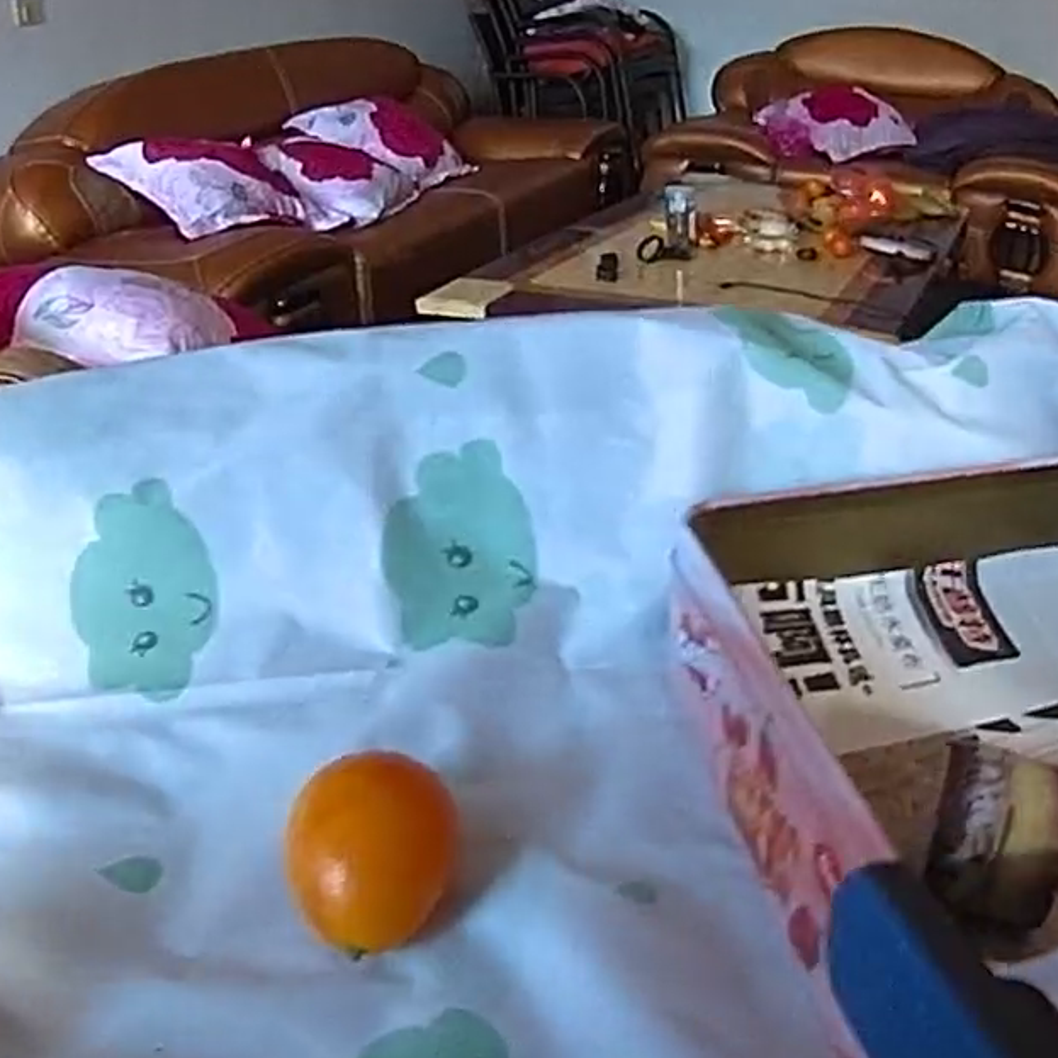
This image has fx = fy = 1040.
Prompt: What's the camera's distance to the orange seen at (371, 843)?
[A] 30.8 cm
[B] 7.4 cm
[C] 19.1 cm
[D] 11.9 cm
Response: [C]

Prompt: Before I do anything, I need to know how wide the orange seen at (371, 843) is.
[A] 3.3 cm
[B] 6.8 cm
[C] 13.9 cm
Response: [A]

